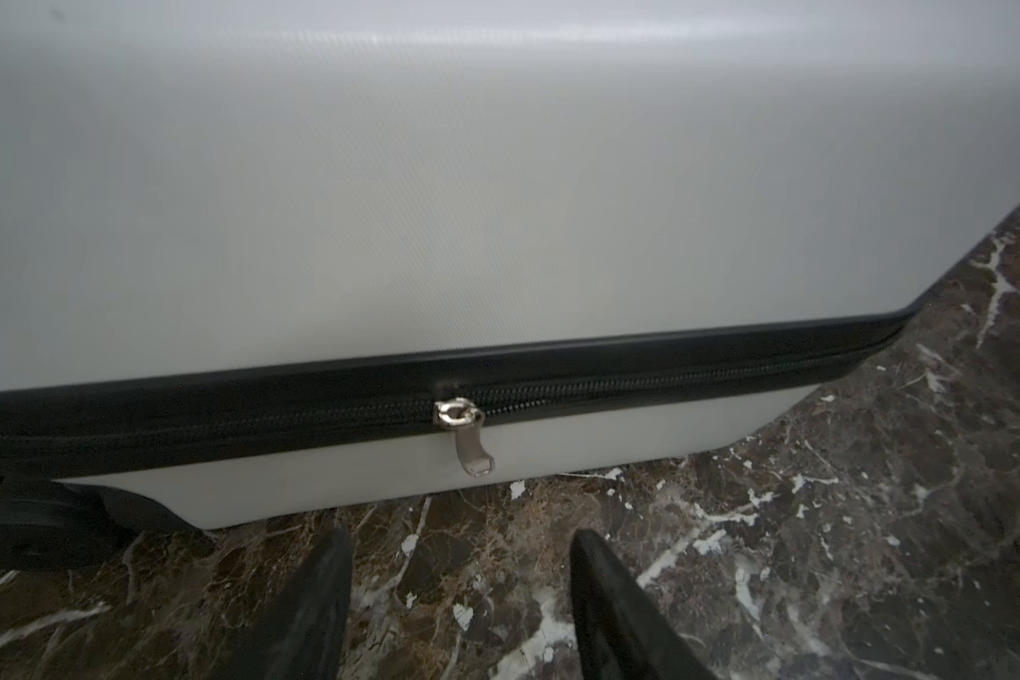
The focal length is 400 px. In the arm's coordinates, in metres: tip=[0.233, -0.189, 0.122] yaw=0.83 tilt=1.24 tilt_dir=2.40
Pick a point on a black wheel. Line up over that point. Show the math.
Black wheel: pixel (2, 531)
Where the gripper would land: (461, 637)
Offset right in the picture ≈ -0.184 m
Offset up in the picture ≈ 0.027 m
Picture right, in the arm's axes = (cos(yaw), sin(yaw)) = (cos(0.83), sin(0.83)) = (0.675, 0.738)
Picture up, in the arm's axes = (-sin(yaw), cos(yaw)) = (-0.738, 0.675)
Move = offset right × picture right + offset up × picture up = -0.184 × (0.675, 0.738) + 0.027 × (-0.738, 0.675) = (-0.144, -0.118) m
Target = tip + move = (0.233, -0.189) + (-0.144, -0.118) = (0.089, -0.307) m
Distance to move = √((-0.144)² + (-0.118)²) = 0.186 m
Lined up to begin with (within 0.02 m)? 0.186 ≥ 0.02, so no
